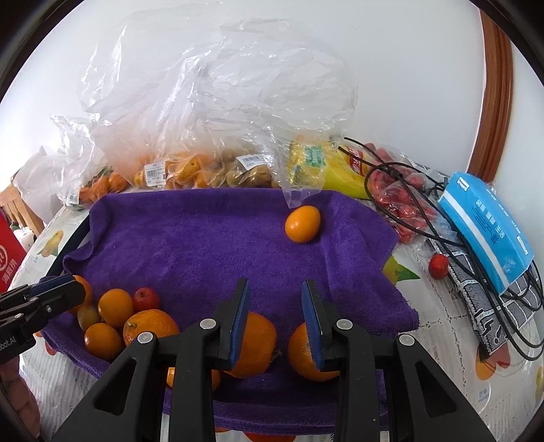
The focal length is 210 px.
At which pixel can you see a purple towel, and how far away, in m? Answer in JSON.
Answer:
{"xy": [203, 238], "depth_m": 0.215}

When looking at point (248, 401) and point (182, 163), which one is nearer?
point (248, 401)

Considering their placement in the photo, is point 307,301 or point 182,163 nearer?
point 307,301

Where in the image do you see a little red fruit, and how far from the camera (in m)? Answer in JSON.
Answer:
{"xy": [146, 298], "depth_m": 0.139}

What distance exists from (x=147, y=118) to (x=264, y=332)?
266 mm

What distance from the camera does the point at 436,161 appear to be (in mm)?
344

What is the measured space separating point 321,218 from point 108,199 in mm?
290

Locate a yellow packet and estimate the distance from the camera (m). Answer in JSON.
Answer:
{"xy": [320, 166], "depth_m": 0.251}

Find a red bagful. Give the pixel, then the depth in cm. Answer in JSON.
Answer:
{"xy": [404, 201], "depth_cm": 21.6}

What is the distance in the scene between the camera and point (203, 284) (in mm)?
172

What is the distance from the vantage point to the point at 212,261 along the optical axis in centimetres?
19.2

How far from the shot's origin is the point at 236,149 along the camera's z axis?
0.898 feet

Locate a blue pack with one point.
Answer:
[486,227]

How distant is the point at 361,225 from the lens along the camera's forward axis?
18.7 cm

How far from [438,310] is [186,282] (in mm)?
237

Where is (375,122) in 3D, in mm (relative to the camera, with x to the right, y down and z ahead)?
(185, -202, 319)

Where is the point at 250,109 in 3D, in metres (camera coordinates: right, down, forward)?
(-0.028, -0.130, 0.196)

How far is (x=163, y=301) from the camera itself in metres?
0.16

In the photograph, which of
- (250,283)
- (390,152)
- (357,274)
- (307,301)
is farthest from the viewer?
(390,152)

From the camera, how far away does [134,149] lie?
0.773 feet

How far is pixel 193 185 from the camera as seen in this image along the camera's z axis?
0.28 meters

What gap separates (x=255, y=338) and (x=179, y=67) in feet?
0.81
